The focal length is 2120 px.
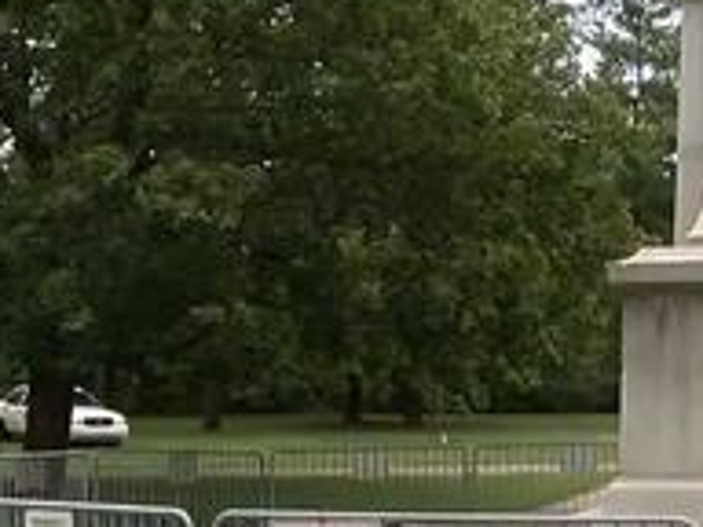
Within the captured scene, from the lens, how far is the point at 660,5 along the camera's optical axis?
7299cm

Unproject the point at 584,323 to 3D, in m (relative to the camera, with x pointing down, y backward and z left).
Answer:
(0.82, -28.92, -3.18)

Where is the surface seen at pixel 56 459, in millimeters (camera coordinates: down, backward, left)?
(2074, -22613, 3124)

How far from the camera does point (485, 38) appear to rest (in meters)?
25.3

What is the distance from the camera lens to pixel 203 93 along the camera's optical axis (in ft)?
80.2

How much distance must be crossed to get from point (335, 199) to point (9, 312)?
4069 mm

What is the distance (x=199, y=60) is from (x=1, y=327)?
3.80m

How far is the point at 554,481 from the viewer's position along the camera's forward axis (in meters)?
30.9

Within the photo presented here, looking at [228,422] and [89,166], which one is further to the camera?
[228,422]

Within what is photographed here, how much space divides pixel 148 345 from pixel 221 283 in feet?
4.28

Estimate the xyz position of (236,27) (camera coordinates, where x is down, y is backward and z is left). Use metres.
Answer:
(-2.72, -24.30, 1.32)

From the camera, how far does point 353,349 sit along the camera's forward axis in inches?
1009

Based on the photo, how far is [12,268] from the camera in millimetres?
24265

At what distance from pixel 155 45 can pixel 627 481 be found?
1003 cm

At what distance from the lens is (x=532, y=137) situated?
25723 mm

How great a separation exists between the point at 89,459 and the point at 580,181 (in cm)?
725

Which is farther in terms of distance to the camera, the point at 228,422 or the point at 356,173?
the point at 228,422

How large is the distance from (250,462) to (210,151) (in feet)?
34.1

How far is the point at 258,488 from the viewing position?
95.0ft

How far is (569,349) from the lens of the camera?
29.3 metres
